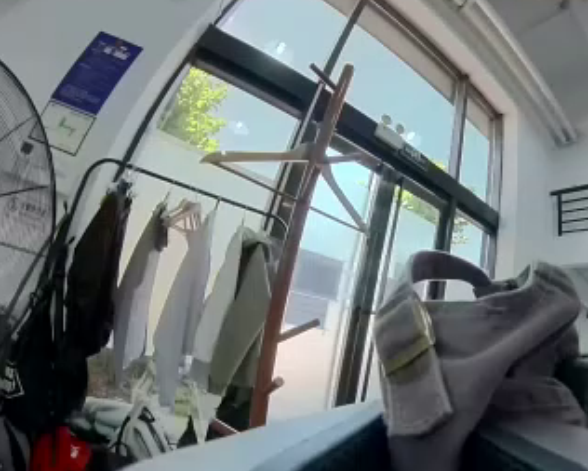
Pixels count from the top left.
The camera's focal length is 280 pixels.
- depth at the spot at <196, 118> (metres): 1.88
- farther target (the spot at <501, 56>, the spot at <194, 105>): spot at <501, 56>
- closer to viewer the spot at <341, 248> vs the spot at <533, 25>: spot at <341, 248>
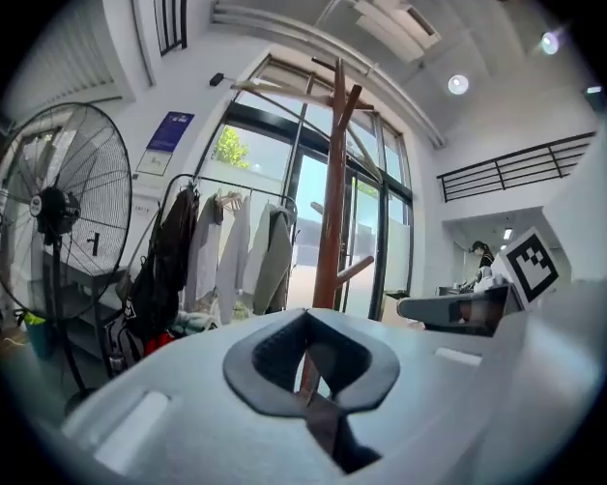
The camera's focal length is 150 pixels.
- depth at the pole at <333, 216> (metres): 0.22
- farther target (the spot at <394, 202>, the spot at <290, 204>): spot at <394, 202>
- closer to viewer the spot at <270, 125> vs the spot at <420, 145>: spot at <270, 125>
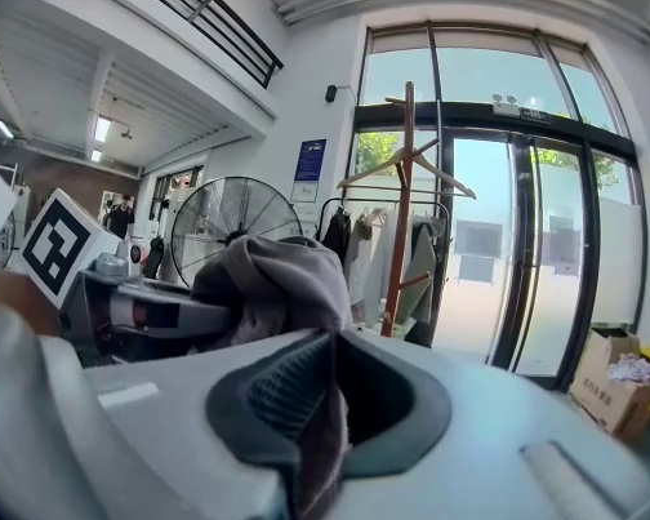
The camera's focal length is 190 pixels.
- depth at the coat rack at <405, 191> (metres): 0.50
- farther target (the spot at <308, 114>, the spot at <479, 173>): spot at <308, 114>
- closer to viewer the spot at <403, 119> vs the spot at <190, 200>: spot at <190, 200>
